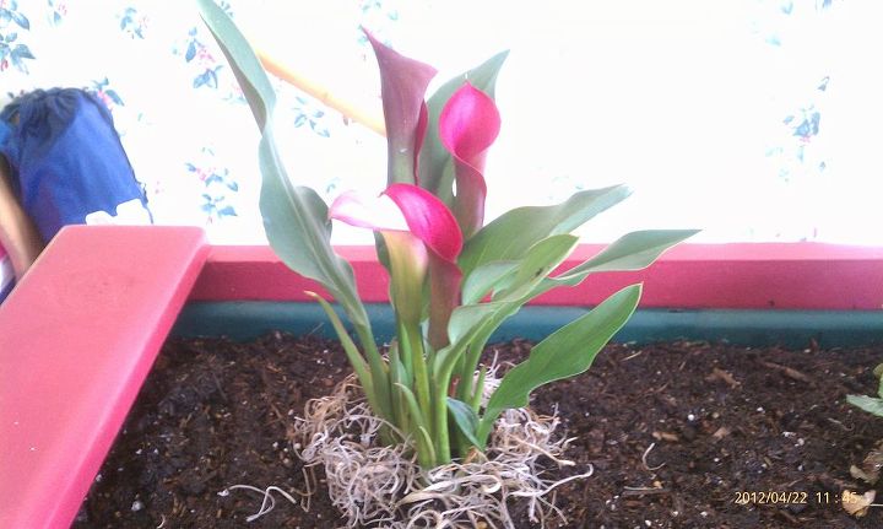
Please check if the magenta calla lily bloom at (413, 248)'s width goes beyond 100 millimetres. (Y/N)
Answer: N
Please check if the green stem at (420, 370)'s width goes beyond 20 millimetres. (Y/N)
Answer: N
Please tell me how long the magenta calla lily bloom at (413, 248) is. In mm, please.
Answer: 97 millimetres, roughly.
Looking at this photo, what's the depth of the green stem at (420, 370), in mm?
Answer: The depth is 730 millimetres.
